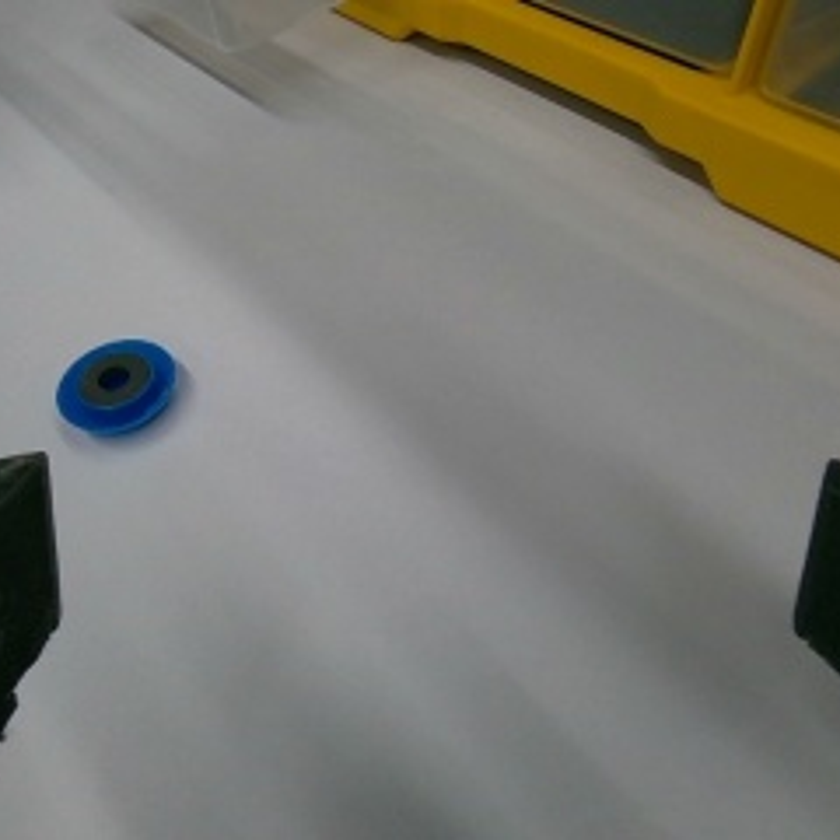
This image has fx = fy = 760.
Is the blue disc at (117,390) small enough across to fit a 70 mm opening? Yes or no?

yes

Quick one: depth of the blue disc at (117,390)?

18.1 cm from the camera.

